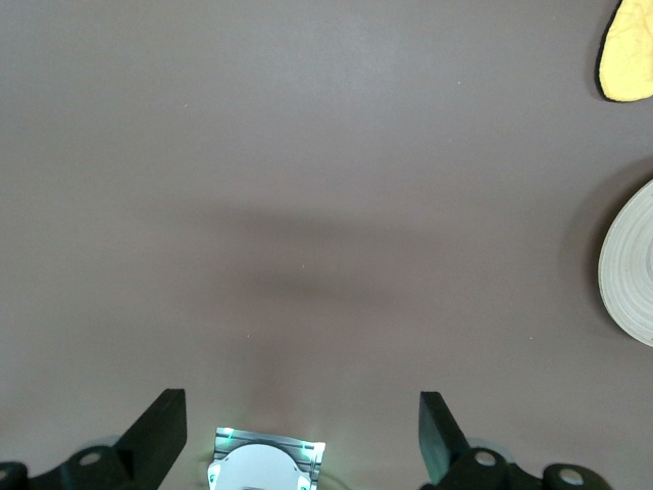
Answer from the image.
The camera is 570 mm above the tabletop.
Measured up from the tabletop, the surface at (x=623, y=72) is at 18 mm.
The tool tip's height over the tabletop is 432 mm.
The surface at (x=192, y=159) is 0 mm above the tabletop.
